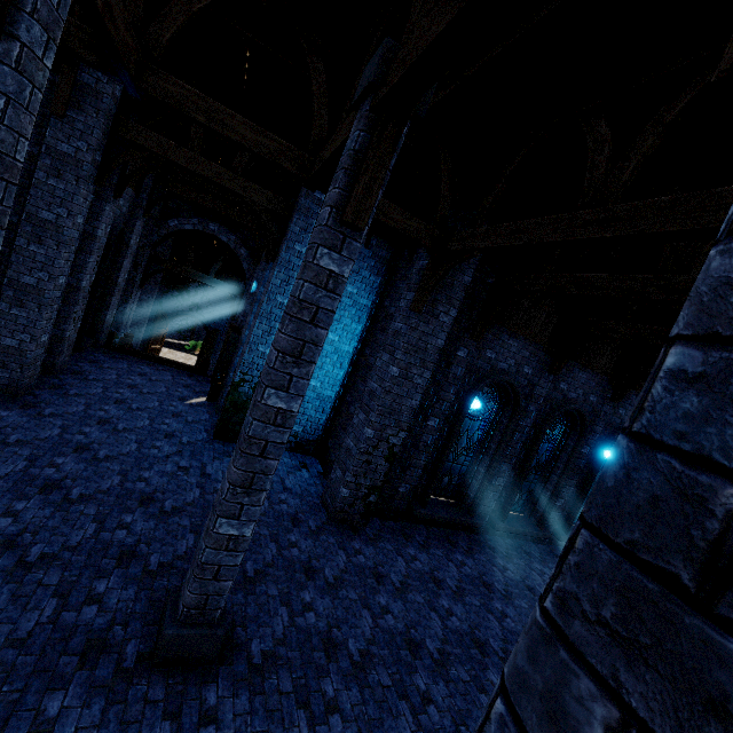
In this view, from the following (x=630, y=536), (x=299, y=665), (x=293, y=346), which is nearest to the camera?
(x=630, y=536)

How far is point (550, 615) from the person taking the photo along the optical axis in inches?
29.3

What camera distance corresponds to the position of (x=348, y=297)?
11.1m

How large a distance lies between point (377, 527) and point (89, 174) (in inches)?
421

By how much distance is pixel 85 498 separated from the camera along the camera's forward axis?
252 inches

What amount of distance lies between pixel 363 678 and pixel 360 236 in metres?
5.93

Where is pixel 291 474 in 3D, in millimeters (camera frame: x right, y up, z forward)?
(-2098, -3027, 10250)

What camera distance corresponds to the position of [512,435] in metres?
10.7

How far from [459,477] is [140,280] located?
16.4 meters

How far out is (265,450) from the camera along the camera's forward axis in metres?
4.20

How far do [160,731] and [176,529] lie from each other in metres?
3.17

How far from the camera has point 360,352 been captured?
11.5 metres

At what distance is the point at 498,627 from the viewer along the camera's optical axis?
7363 mm

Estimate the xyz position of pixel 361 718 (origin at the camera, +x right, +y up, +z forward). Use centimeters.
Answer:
(-7, -444, 462)

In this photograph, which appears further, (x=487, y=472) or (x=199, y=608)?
(x=487, y=472)

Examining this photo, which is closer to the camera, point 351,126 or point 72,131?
point 351,126

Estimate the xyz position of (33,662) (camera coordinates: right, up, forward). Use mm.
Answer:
(-3527, -3138, 3885)

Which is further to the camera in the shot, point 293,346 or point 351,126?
point 351,126

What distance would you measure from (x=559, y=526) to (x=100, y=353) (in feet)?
57.5

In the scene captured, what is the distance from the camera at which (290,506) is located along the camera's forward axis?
28.3 feet

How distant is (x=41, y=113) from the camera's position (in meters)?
7.82

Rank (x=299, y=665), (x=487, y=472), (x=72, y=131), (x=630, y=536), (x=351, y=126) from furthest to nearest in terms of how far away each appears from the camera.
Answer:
(x=487, y=472), (x=72, y=131), (x=299, y=665), (x=351, y=126), (x=630, y=536)

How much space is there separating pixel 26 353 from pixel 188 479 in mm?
4831
